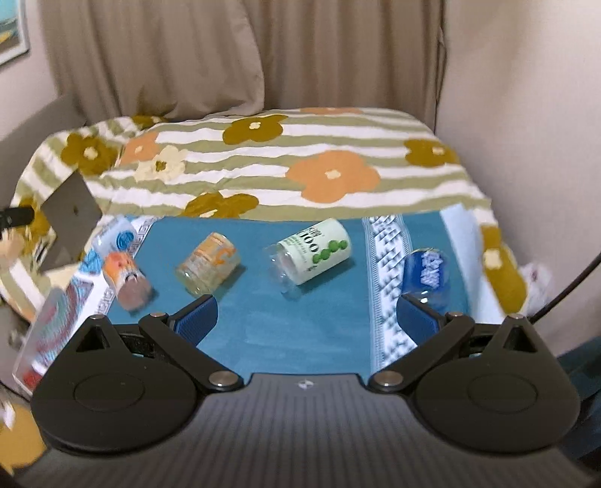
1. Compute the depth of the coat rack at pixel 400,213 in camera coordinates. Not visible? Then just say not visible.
not visible
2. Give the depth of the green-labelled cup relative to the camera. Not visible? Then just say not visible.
34.7 centimetres
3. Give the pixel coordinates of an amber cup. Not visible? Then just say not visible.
209,268
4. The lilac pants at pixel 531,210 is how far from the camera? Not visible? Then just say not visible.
not visible
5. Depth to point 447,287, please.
29.5 centimetres
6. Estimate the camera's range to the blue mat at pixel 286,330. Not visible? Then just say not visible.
33.1 centimetres
